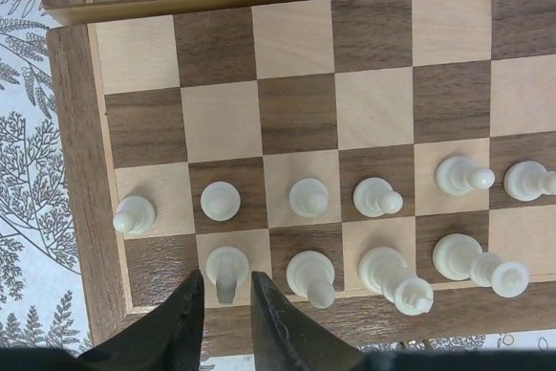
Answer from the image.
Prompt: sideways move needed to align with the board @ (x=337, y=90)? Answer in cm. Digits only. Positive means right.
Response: +4.3

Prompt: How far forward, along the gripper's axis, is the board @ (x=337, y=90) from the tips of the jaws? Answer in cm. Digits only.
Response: 6.5

